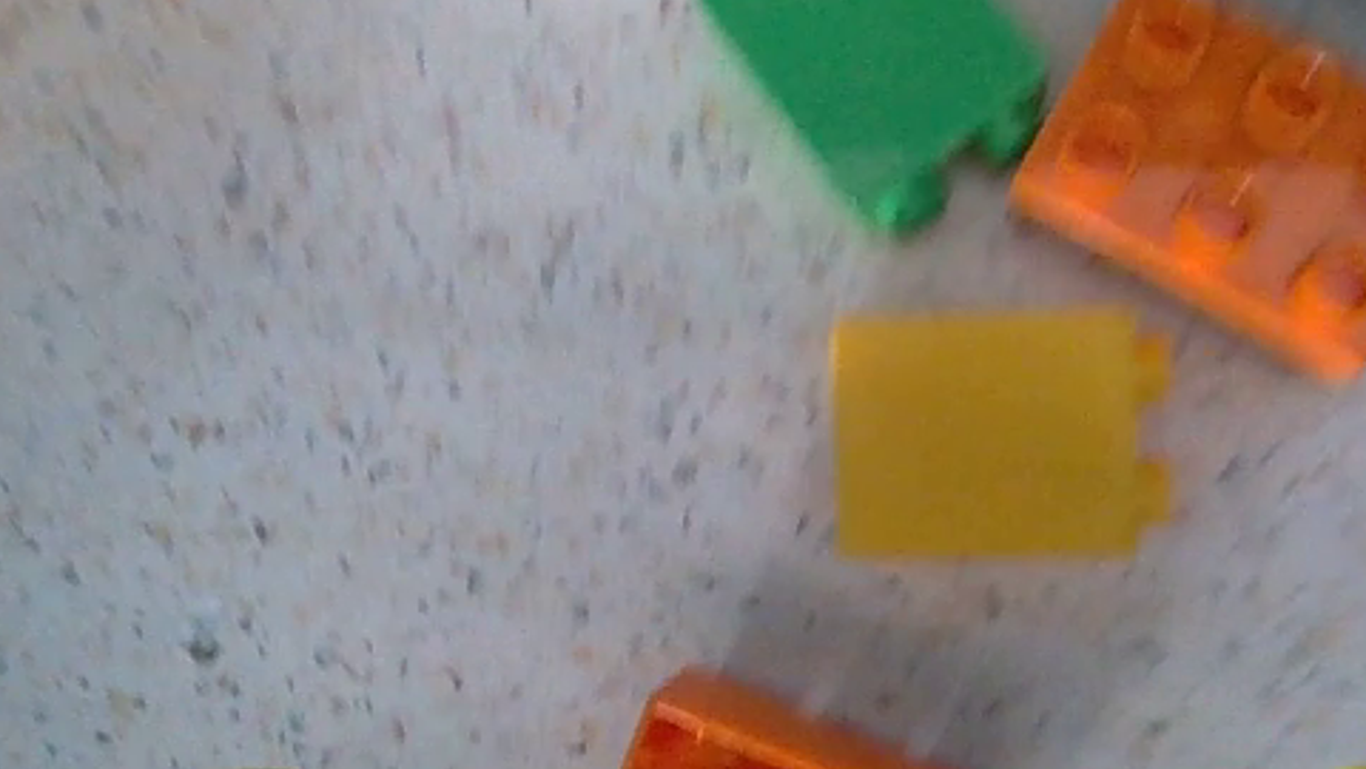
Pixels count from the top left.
On a slide of this picture viewed from its reverse side, which way from the green brick at (x=866, y=41) is the six-stud orange brick at (x=1256, y=203), left or right?
left
Were the green brick at (x=866, y=41) swapped with the six-stud orange brick at (x=1256, y=203), would the green brick at (x=866, y=41) move toward the left side of the frame?
no
